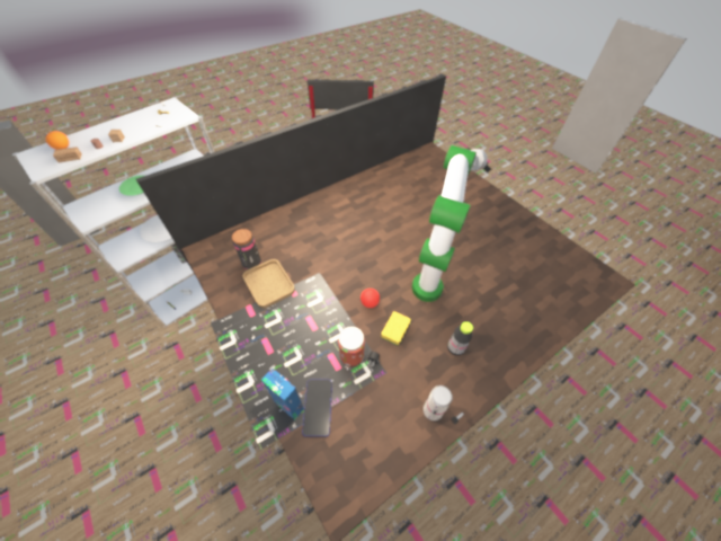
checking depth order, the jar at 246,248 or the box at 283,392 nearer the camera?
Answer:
The box
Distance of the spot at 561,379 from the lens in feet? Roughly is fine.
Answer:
6 feet
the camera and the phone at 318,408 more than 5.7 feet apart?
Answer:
No
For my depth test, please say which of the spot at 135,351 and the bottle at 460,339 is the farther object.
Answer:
The spot at 135,351
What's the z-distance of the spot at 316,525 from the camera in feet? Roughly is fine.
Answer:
5 feet
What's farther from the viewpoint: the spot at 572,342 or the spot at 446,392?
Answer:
The spot at 572,342
